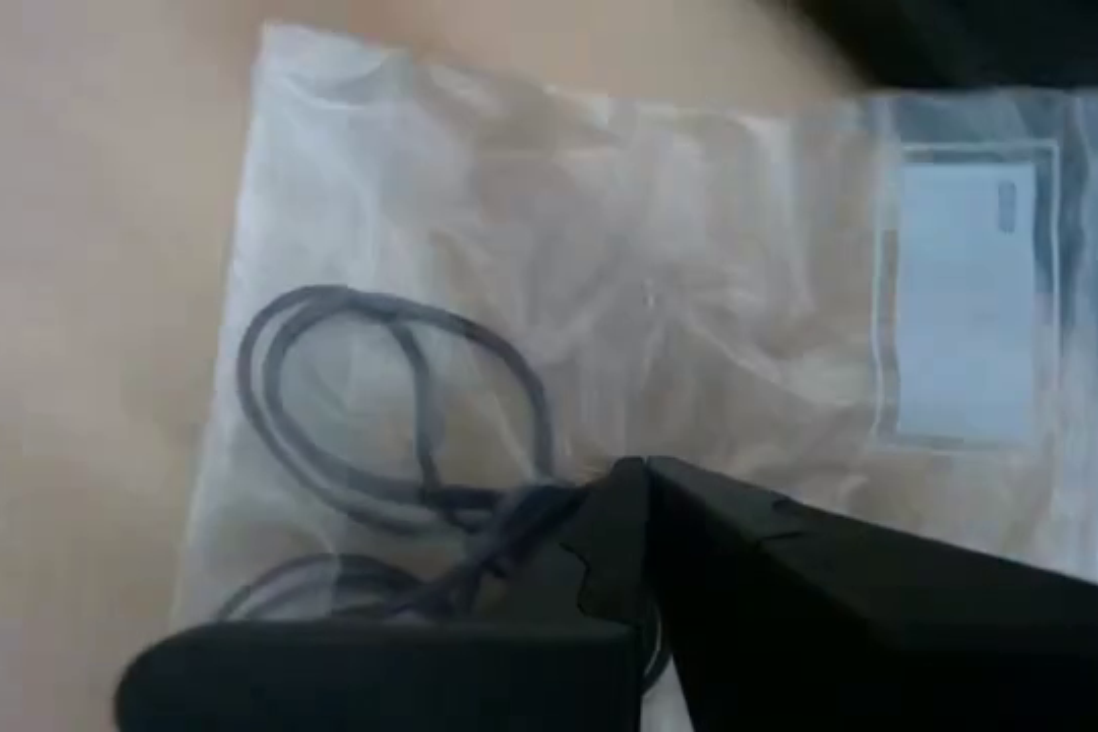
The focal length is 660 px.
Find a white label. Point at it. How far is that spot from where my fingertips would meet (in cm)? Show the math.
Where the fingertips would meet: pixel (642, 481), depth ≈ 10.9 cm
White label: pixel (966, 261), depth ≈ 11.9 cm
Ahead = object depth - fingertip depth = 11.9 - 10.9 = 1.0 cm
Right of the fingertips ≈ 6.0 cm
Down from the fingertips ≈ -3.8 cm
Total distance = sqrt(ahead^2 + right^2 + down^2) = sqrt(1.0^2 + 6.0^2 + (-3.8)^2) = 7.2 cm
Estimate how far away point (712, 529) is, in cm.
7.5
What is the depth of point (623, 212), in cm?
11.2
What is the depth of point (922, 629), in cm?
4.1
